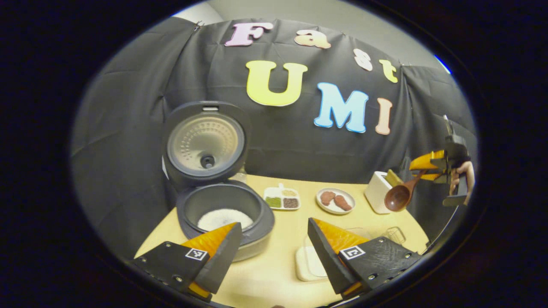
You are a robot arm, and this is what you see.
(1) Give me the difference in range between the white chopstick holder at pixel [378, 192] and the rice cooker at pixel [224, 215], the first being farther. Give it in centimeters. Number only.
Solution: 13.2
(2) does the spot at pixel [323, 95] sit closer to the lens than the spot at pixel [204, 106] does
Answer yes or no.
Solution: No.
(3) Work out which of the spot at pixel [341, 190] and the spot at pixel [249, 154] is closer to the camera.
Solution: spot at pixel [341, 190]
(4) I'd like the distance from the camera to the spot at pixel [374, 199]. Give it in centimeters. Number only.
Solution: 54.8
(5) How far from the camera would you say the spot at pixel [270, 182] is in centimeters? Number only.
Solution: 78.1
